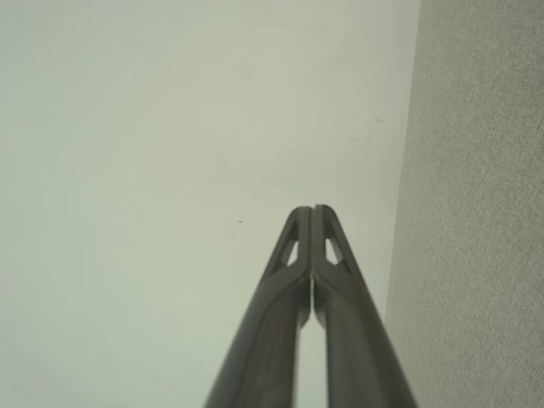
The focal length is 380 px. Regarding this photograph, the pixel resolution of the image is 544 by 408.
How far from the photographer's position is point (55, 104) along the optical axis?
386 millimetres

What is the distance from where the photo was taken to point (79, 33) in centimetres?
36.0

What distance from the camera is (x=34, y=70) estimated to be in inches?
14.83

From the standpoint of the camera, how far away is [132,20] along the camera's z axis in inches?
14.21

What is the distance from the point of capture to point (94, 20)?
35.7 cm

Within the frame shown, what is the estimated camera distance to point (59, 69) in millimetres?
372
